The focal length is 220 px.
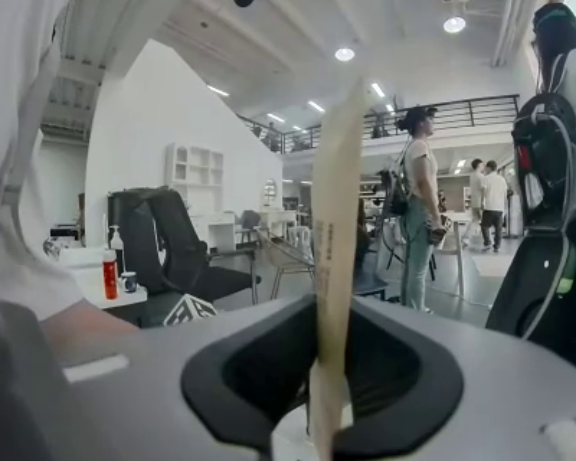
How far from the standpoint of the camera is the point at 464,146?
3.903 m

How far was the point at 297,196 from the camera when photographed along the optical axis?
23.397 feet

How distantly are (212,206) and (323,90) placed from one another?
538.0 cm

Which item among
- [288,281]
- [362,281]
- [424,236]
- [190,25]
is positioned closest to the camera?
[424,236]

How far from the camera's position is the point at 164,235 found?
1316 millimetres

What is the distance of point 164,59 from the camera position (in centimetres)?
276.3

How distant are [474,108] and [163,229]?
21.486 ft

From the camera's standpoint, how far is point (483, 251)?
2870 millimetres

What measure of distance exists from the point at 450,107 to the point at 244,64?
254.93 inches

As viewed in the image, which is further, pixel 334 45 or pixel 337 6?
pixel 334 45

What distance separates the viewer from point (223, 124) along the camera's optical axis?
4.005m

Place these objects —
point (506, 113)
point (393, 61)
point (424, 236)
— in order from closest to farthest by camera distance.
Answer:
1. point (424, 236)
2. point (506, 113)
3. point (393, 61)

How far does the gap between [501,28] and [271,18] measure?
567.8cm

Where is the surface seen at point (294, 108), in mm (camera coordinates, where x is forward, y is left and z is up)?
(7227, -113, 4457)

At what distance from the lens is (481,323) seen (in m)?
1.173

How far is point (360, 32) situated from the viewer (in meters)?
4.208

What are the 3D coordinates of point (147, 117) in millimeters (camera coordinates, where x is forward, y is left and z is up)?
(2771, 2162, 1558)

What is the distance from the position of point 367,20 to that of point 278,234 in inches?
241.57

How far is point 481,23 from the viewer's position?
2.314m

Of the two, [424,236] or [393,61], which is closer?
[424,236]

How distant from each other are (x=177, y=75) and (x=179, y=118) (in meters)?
0.777

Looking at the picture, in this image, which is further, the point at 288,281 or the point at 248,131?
the point at 248,131

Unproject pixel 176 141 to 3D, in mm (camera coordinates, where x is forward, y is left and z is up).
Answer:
(3260, 1870, 1362)
